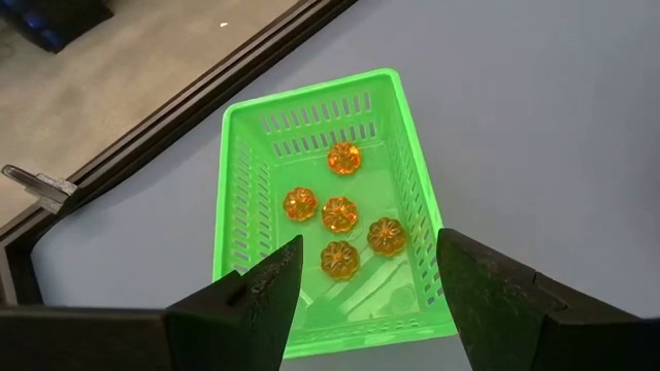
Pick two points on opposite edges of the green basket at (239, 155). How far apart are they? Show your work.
Physical size ≈ 11.5 cm
Opposite edges: (216, 230), (435, 199)
Size in pixels = √((435 - 216)² + (230 - 199)²) = 221 px
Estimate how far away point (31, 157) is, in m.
1.536
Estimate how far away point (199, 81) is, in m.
0.306
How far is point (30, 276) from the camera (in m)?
0.257
